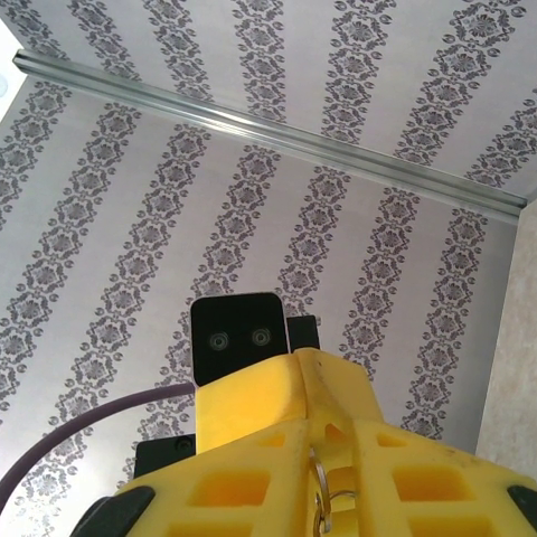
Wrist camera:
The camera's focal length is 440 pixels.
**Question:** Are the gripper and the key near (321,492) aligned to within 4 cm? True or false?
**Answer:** true

